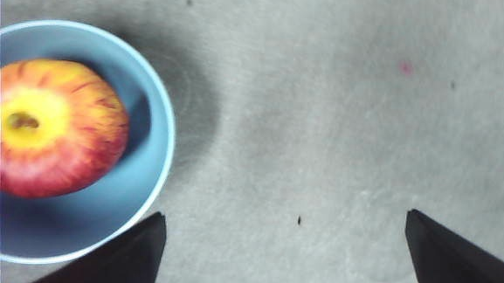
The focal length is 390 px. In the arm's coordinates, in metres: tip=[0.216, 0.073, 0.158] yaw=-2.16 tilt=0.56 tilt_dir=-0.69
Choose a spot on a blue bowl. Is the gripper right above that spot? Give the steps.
Blue bowl: pixel (51, 230)
Where the gripper would land: (271, 213)
Offset right in the picture ≈ -0.118 m
Offset up in the picture ≈ -0.009 m
Picture right, in the arm's axes = (cos(yaw), sin(yaw)) = (cos(-2.16), sin(-2.16)) = (-0.556, -0.831)
Picture up, in the arm's axes = (-sin(yaw), cos(yaw)) = (0.831, -0.556)
Move = offset right × picture right + offset up × picture up = -0.118 × (-0.556, -0.831) + (-0.009) × (0.831, -0.556) = (0.058, 0.103) m
Target = tip + move = (0.216, 0.073) + (0.058, 0.103) = (0.274, 0.176) m
Length of the move = √(0.058² + 0.103²) = 0.118 m
Lined up (within 0.02 m)? 0.118 ≥ 0.02, so no
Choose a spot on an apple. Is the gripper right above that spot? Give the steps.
Apple: pixel (65, 119)
Where the gripper would land: (271, 213)
Offset right in the picture ≈ -0.102 m
Offset up in the picture ≈ 0.045 m
Picture right, in the arm's axes = (cos(yaw), sin(yaw)) = (cos(-2.16), sin(-2.16)) = (-0.556, -0.831)
Picture up, in the arm's axes = (-sin(yaw), cos(yaw)) = (0.831, -0.556)
Move = offset right × picture right + offset up × picture up = -0.102 × (-0.556, -0.831) + 0.045 × (0.831, -0.556) = (0.094, 0.060) m
Target = tip + move = (0.216, 0.073) + (0.094, 0.060) = (0.310, 0.133) m
Length of the move = √(0.094² + 0.060²) = 0.112 m
Lined up (within 0.02 m)? 0.112 ≥ 0.02, so no
